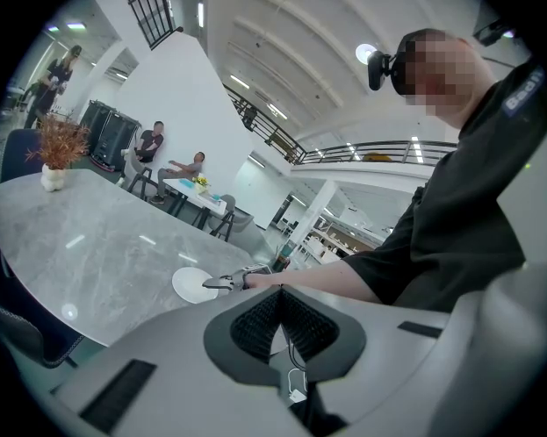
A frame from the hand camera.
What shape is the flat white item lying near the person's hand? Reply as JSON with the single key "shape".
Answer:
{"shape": "round"}
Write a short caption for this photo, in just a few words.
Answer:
Reaching across a table in a bright hall
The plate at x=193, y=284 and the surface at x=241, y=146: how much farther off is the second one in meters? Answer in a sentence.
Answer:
Relative to the camera, the surface at x=241, y=146 is deeper than the plate at x=193, y=284 by 2.56 m.
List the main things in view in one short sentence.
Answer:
There are tables, chairs, a vase of dried reddish-brown foliage, a white disc, several people, railings and ceiling lights.
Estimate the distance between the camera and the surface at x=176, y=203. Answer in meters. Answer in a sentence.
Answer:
The z-distance from the camera to the surface at x=176, y=203 is 1.30 m.
